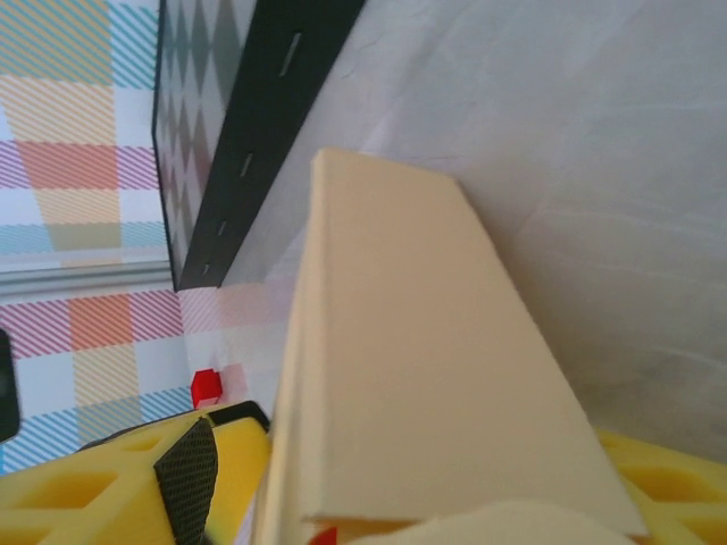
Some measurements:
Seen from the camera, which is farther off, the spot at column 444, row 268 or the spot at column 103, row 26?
the spot at column 103, row 26
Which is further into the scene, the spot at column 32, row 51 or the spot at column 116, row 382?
the spot at column 116, row 382
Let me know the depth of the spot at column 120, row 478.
0.067 m
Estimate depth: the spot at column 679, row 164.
0.081 m
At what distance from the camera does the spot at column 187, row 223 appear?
0.321 m
